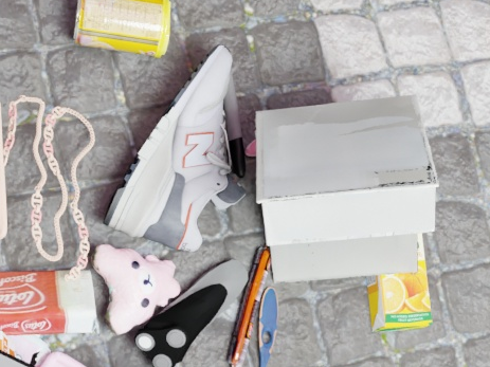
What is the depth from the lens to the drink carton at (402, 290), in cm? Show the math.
Edge pixels: (419, 236), (419, 329)
Real size parallel to the image plane ≈ 10.7 cm
Apparent size = 329 − 236 = 93 px
Focal length ≈ 970 px
Distance from the camera = focal length × real size ÷ apparent size = 970 × 10.7 ÷ 93 = 111.6 cm
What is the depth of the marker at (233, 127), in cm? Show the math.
Edge pixels: (230, 79), (244, 176)
Real size parallel to the image plane ≈ 11.5 cm
Apparent size = √((244 − 230)² + (176 − 79)²) = 98 px
Distance from the camera = focal length × real size ÷ apparent size = 970 × 11.5 ÷ 98 = 113.8 cm
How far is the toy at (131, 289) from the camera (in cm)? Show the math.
Edge pixels: (123, 248), (123, 334)
Real size parallel to the image plane ≈ 9.4 cm
Apparent size = 334 − 248 = 86 px
Distance from the camera = focal length × real size ÷ apparent size = 970 × 9.4 ÷ 86 = 106.0 cm
